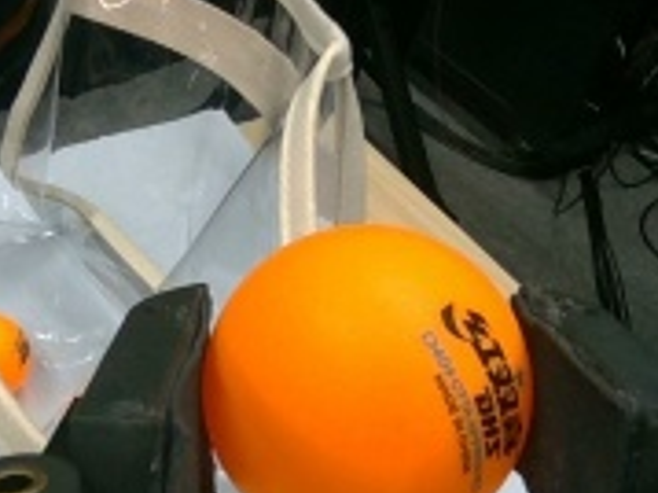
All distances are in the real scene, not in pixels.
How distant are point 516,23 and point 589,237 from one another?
43.4 cm

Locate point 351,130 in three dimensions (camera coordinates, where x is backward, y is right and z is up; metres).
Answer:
(-0.242, 0.006, 0.034)

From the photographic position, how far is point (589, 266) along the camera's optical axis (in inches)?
60.22

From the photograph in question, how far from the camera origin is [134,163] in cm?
49.0

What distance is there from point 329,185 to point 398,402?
15.1 cm

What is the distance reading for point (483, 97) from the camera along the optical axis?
170.1 cm

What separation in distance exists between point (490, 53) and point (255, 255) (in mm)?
1505

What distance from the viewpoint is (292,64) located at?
0.979ft

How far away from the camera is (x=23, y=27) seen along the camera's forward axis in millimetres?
351

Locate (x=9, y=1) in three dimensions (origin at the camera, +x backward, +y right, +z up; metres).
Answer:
(-0.337, -0.134, 0.102)

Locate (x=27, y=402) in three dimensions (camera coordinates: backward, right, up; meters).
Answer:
(-0.355, -0.138, -0.071)

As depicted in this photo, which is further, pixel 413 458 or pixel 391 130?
pixel 391 130

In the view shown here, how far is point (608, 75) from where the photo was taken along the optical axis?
1655 millimetres

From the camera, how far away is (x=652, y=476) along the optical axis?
7.1 cm

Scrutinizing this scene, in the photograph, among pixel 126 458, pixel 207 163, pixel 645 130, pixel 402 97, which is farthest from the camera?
pixel 645 130

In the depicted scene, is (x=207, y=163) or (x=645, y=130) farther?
(x=645, y=130)

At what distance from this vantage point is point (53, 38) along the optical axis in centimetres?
35.9

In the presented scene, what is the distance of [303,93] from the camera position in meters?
0.217

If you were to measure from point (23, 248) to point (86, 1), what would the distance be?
14.1 cm

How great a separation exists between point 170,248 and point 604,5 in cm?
125.7

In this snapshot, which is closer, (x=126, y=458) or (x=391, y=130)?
(x=126, y=458)

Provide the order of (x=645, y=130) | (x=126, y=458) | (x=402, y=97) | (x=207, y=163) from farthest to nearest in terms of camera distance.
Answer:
(x=645, y=130) > (x=402, y=97) > (x=207, y=163) > (x=126, y=458)

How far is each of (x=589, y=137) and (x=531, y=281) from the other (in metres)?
0.381
